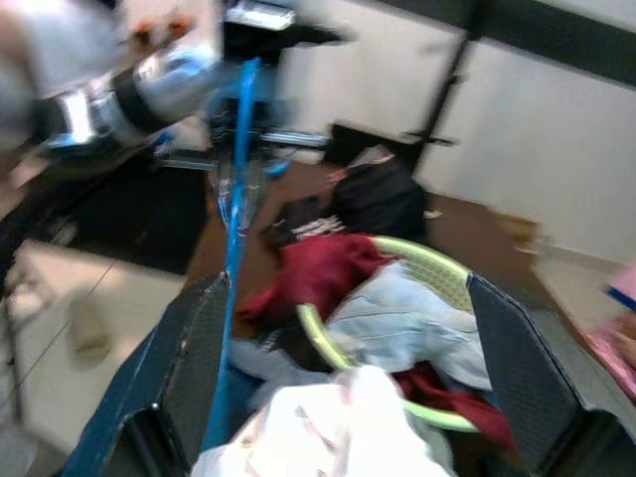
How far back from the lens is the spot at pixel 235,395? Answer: 40.0 cm
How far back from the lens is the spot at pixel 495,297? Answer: 9.6 cm
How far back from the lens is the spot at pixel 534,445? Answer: 7.8 cm
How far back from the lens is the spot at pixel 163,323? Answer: 8.3 cm
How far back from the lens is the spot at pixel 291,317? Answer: 51.9 cm
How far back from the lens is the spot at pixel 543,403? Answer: 7.6 cm
